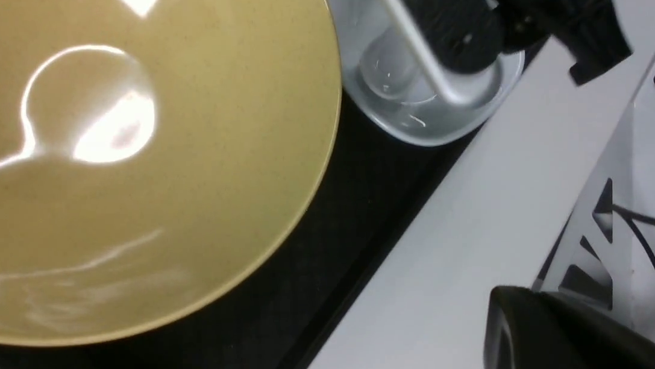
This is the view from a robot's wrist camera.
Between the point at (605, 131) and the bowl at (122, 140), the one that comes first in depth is the bowl at (122, 140).
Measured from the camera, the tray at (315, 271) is 313 millimetres away.
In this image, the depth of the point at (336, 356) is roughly 311 millimetres.
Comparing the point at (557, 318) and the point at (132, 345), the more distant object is the point at (132, 345).
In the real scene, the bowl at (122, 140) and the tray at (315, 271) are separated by 128 millimetres, point to point.
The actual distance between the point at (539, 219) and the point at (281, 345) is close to 192 millimetres.
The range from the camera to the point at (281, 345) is 301 millimetres.
